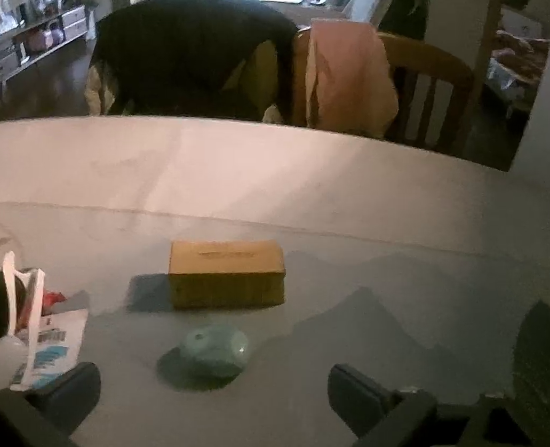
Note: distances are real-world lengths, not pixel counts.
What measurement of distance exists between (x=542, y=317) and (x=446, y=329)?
10.1cm

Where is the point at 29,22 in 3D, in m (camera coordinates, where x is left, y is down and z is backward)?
(2.142, -1.963, -2.821)

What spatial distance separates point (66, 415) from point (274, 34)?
0.96m

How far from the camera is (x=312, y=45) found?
85.7 cm

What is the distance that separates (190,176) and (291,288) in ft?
0.51

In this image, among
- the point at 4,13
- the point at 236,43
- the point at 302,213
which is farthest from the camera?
the point at 4,13

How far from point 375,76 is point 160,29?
530mm

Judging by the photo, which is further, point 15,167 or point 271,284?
point 15,167

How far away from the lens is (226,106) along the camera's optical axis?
913 mm

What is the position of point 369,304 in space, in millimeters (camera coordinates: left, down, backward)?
(-64, 53, -259)

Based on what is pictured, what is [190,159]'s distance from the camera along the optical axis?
0.38m

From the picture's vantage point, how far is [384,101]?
3.007 ft

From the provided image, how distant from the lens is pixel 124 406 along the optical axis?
18.7 centimetres

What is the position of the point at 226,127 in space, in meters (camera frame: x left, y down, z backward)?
(0.052, -0.109, -0.439)

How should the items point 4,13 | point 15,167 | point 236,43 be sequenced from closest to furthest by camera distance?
point 15,167, point 236,43, point 4,13

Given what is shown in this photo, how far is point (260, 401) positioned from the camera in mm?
199

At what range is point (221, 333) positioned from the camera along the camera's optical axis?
21.3cm

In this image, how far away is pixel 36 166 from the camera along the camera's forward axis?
1.211 feet

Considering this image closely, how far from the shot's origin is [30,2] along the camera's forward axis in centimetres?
277.6

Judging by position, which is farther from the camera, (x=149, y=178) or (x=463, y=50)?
(x=463, y=50)

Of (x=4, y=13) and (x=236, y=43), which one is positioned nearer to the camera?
(x=236, y=43)

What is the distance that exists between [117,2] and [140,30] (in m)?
3.86

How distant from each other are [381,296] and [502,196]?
0.23 metres
